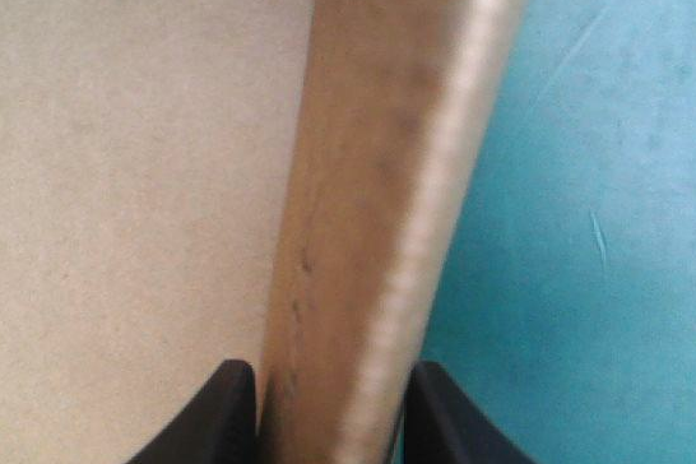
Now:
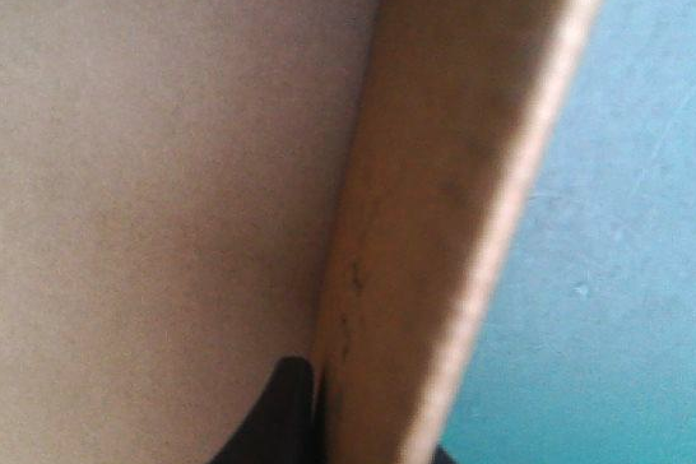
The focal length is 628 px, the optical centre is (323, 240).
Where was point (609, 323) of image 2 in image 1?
hidden
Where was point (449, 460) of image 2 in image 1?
on the gripper
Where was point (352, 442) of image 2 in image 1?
on the gripper
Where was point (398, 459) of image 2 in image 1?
on the gripper
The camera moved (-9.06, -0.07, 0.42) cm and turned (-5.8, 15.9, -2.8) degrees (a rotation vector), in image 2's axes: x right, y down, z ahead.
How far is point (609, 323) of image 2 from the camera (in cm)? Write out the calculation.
Match in image 1: hidden, so can't triangulate
Estimated depth ≈ 16.2 cm
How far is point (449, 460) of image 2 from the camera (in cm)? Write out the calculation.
Match in image 1: it moves with the camera, so can't triangulate
Estimated depth ≈ 8.5 cm
